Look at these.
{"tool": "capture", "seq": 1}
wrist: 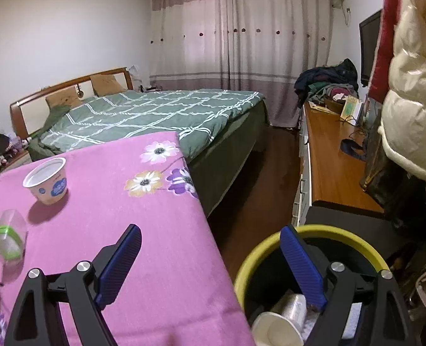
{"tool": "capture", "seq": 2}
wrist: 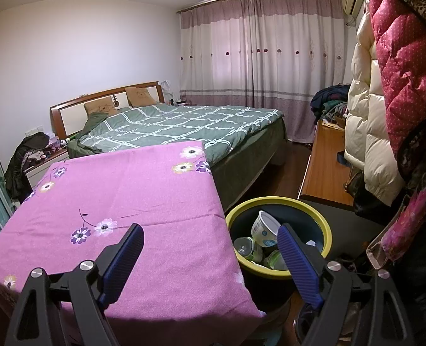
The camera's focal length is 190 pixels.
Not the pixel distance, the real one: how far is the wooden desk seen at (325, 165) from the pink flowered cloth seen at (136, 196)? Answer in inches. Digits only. 35.8
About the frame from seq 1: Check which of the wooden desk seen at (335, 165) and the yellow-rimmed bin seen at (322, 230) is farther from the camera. wooden desk
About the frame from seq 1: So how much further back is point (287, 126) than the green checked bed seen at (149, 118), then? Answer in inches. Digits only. 53.2
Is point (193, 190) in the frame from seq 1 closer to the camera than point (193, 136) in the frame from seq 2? yes
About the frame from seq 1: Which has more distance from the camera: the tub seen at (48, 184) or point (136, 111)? point (136, 111)
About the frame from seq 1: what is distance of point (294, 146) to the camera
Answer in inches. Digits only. 90.1
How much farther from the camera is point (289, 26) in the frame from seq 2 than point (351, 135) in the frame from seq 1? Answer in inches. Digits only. 47.2
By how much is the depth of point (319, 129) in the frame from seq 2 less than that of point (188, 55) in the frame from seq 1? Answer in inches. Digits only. 47.2
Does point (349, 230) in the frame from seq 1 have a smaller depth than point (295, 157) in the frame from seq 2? yes
